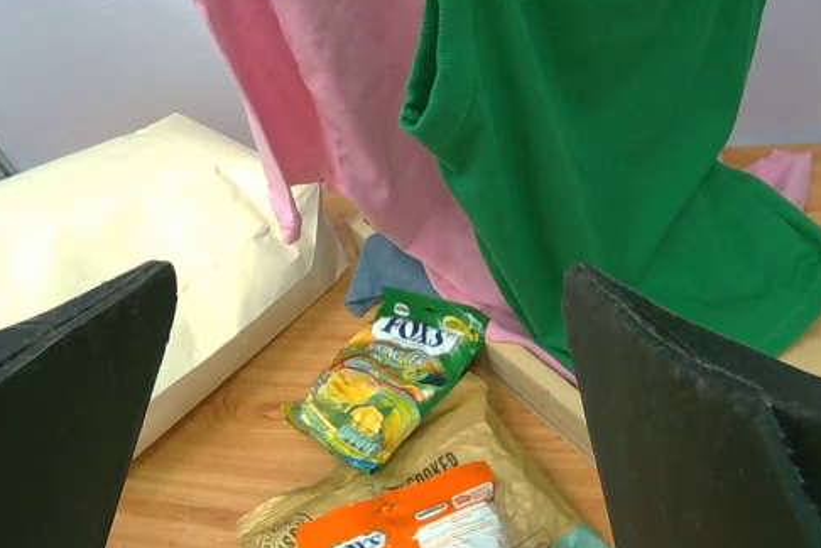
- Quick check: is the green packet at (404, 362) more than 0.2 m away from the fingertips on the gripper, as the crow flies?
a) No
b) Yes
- b
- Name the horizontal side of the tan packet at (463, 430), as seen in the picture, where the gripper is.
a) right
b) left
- b
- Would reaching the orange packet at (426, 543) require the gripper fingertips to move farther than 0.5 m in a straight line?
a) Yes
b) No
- b
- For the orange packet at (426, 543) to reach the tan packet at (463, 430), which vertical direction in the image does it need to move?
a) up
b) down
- a
